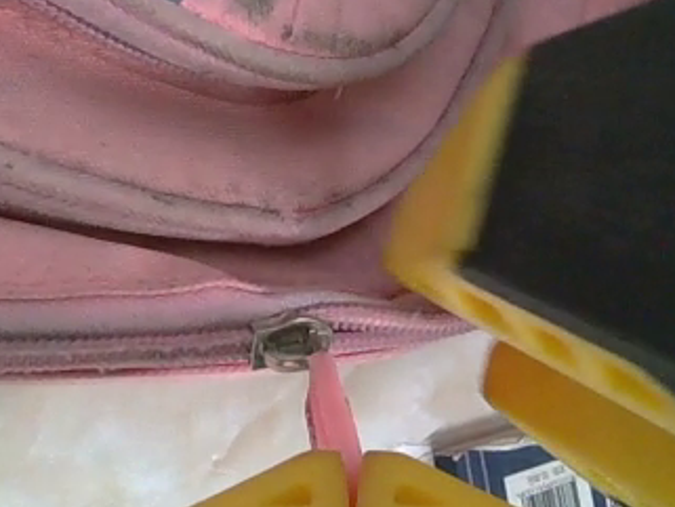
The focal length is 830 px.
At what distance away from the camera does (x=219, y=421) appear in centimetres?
18.5

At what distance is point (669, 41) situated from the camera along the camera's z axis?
0.339 feet

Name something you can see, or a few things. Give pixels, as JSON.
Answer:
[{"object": "metal slider", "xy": [289, 341]}]

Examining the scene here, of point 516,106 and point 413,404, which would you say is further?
point 413,404

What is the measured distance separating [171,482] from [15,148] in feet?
0.290

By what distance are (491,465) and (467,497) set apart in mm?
145

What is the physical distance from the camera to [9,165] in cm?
11.3

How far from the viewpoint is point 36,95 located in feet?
0.380

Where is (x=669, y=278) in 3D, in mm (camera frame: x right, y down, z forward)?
(35, 3, 87)

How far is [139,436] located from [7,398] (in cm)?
2.8

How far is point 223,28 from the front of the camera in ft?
0.409

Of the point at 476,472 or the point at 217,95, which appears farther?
the point at 476,472

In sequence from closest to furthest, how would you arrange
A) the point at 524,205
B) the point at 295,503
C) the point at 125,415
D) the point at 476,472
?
the point at 295,503 < the point at 524,205 < the point at 125,415 < the point at 476,472

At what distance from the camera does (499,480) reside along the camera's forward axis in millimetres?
222

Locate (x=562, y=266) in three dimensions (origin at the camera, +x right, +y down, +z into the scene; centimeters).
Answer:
(2.6, 0.1, 9.5)

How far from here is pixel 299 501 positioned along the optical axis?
3.28 inches

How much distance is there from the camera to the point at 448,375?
0.750 ft

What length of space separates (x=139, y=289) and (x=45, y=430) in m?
0.053
